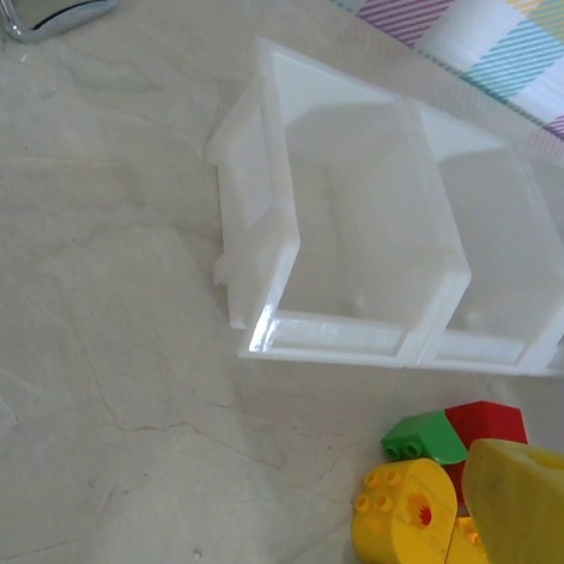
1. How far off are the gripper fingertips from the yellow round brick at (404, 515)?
Roughly 0.198 metres
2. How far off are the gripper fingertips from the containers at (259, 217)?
Roughly 0.174 metres
